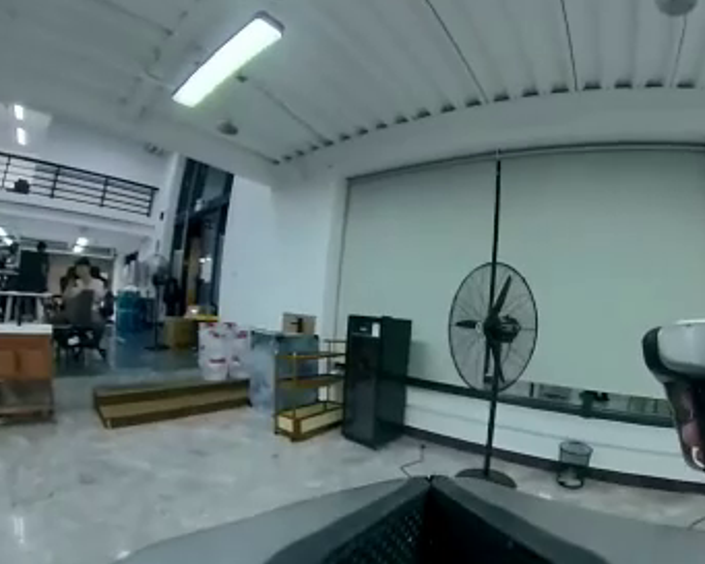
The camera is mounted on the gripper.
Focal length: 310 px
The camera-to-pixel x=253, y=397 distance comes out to 10.8 ft.
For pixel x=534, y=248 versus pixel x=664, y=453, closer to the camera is pixel x=664, y=453.
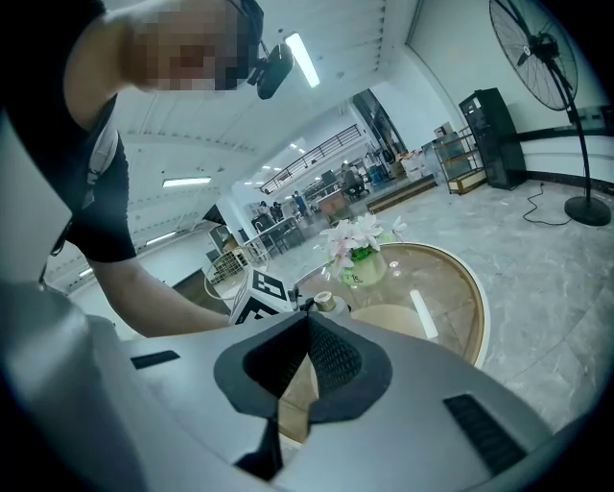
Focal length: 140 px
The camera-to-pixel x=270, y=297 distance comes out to 0.5 ft.
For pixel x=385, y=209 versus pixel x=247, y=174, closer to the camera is pixel x=385, y=209.
